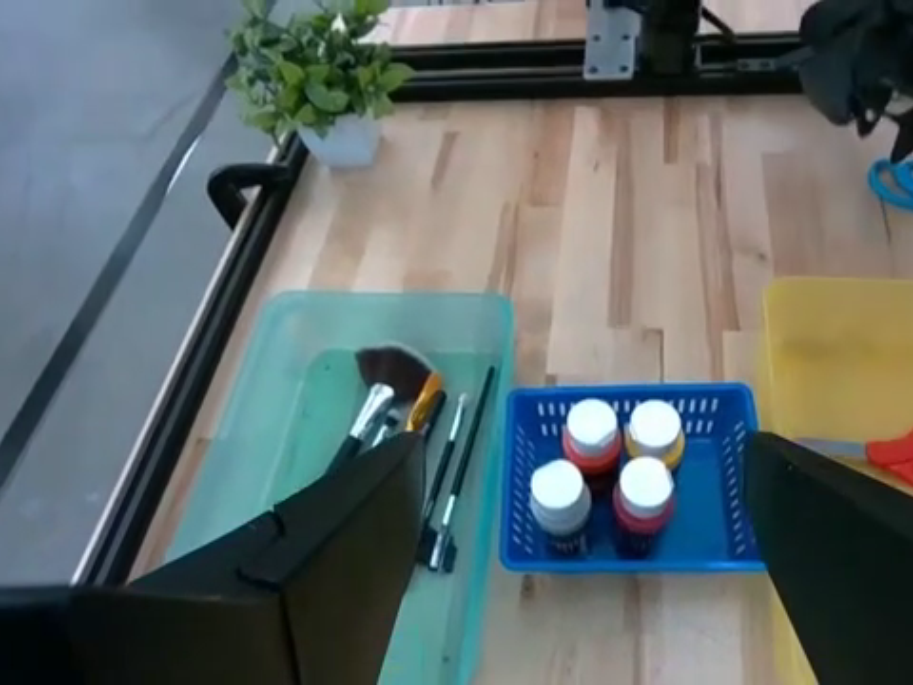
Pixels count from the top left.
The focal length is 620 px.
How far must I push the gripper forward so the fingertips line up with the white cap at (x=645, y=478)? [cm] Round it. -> Approx. 18 cm.
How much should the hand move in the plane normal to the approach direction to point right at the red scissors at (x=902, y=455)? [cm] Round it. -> 23 cm to the right / 14 cm down.
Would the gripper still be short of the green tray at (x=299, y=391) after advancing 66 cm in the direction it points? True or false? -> False.
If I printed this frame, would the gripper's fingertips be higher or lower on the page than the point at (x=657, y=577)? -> Higher.
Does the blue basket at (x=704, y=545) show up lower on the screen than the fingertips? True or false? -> True.
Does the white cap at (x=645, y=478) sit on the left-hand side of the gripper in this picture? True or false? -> False.
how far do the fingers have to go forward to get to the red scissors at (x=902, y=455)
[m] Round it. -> Approx. 0.25 m.
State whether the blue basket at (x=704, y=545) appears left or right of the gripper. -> Right.
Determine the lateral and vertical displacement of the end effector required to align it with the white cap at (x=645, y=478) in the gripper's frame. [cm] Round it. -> 5 cm to the right / 11 cm down.
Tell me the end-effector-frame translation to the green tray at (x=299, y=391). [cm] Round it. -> 19 cm to the left / 14 cm down / 35 cm forward.
